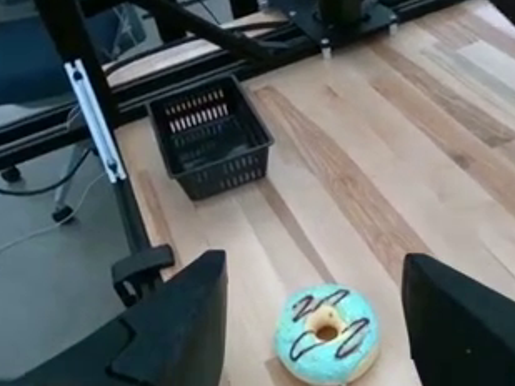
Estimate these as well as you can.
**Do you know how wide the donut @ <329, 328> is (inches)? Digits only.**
3.0

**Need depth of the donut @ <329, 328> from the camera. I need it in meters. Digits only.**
0.427

